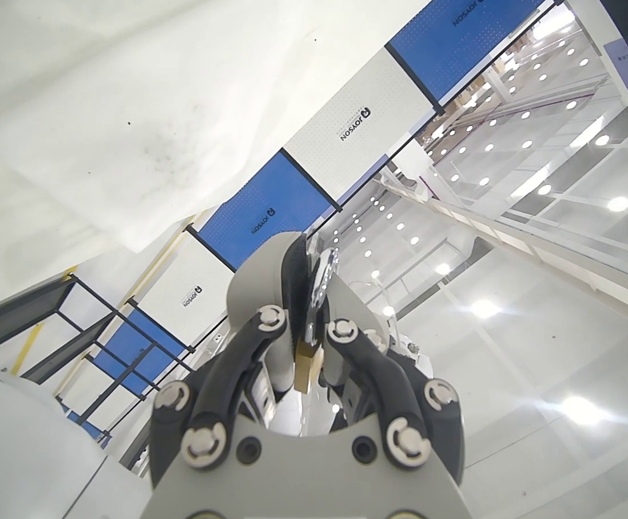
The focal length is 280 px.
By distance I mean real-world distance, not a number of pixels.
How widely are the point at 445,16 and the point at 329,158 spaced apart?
1643mm

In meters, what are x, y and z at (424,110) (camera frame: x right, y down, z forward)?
(1.091, -1.477, 2.673)

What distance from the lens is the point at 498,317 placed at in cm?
778.0

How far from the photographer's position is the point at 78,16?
3.27 inches

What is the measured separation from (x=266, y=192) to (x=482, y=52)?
253.4 cm

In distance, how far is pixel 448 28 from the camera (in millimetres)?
2403

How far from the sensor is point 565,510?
15.624 feet

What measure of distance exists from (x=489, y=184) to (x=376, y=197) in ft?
14.80

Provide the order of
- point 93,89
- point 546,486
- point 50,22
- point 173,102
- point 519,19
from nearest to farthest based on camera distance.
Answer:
point 50,22, point 93,89, point 173,102, point 519,19, point 546,486

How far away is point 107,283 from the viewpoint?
2.90 meters

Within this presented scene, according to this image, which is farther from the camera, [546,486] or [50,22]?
[546,486]

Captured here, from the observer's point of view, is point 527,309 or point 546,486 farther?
point 527,309

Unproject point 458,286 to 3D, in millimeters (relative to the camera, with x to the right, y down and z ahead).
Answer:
(4822, 906, 9037)

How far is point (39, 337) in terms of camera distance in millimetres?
2338

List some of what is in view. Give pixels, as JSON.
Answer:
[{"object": "silver key", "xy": [320, 283]}]

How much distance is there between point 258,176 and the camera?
10.311 feet

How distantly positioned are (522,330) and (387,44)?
25.628ft

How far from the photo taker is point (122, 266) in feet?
9.36
